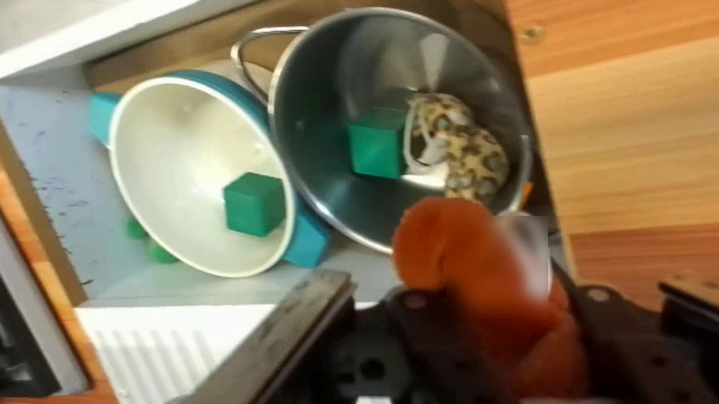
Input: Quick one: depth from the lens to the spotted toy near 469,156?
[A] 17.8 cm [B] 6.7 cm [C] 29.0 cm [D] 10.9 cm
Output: C
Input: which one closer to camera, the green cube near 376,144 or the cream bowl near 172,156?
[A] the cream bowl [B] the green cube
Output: B
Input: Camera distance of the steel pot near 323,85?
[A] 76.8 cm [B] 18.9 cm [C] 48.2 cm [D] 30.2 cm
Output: D
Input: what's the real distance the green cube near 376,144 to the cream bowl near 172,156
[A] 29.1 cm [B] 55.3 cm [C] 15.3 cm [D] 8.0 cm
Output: C
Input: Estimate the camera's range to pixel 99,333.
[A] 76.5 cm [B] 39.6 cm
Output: B
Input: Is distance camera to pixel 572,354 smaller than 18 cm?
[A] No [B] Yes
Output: B
